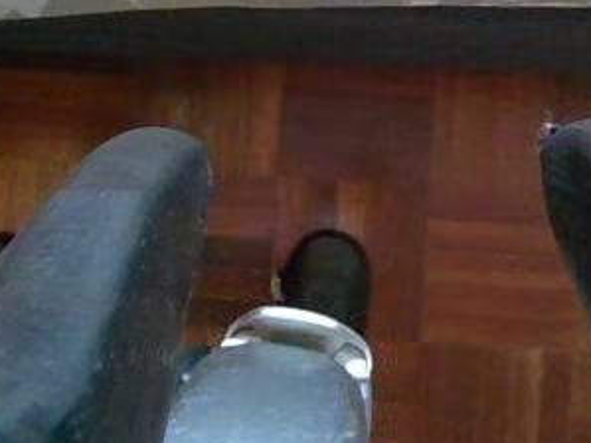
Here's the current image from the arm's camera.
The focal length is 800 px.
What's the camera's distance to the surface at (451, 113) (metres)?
About 0.682 m.
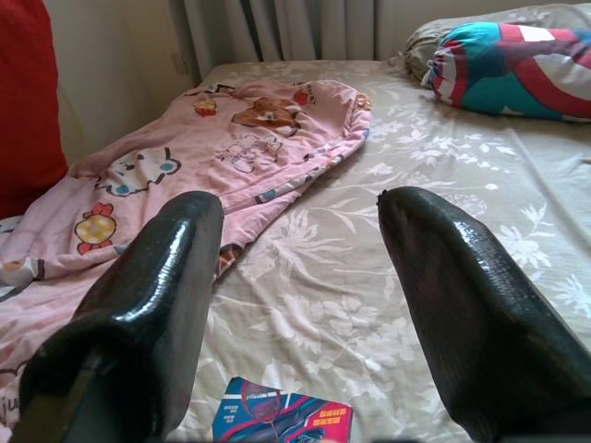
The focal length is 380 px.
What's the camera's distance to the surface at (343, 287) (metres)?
About 0.552 m.
